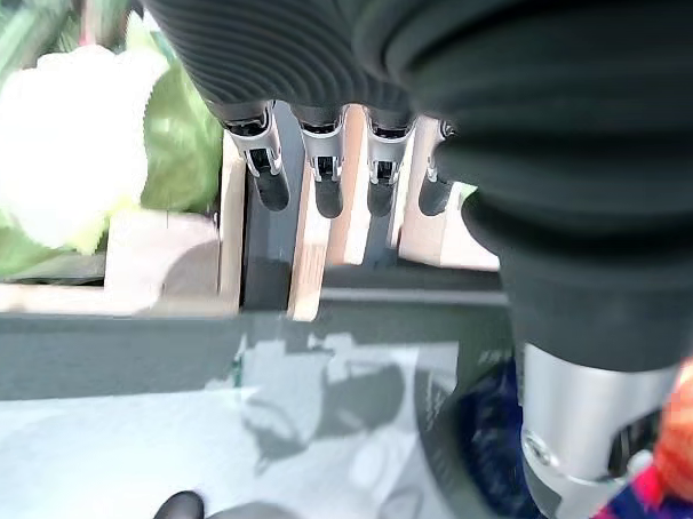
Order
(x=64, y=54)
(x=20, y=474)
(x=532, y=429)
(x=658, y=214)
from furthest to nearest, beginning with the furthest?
(x=20, y=474)
(x=64, y=54)
(x=532, y=429)
(x=658, y=214)

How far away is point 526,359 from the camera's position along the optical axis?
0.212 feet

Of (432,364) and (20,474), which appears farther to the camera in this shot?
(432,364)

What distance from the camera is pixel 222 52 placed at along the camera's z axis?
0.074 m

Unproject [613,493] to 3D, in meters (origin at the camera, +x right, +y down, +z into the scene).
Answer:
(0.054, 0.048, 0.067)

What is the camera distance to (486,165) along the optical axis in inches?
2.17

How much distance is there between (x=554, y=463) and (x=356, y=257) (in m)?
0.204

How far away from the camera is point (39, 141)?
0.530ft

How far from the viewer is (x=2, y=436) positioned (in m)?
0.469

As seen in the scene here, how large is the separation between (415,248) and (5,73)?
0.241 m

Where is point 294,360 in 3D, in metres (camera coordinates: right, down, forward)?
(-0.094, 0.184, 0.635)

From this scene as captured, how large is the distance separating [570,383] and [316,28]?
0.246 ft

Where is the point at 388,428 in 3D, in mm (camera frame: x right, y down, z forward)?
(76, 310, 630)

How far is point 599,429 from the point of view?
0.059m

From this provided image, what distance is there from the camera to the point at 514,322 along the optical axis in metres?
0.064

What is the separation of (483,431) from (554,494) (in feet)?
1.856

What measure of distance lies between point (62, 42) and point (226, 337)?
492 millimetres

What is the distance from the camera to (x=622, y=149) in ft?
0.141

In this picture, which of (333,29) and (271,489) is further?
(271,489)

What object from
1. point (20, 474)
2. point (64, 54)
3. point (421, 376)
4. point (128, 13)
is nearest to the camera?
point (64, 54)

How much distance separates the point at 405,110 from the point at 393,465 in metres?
0.652

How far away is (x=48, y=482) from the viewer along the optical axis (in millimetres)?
460

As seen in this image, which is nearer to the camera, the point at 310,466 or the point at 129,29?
the point at 129,29
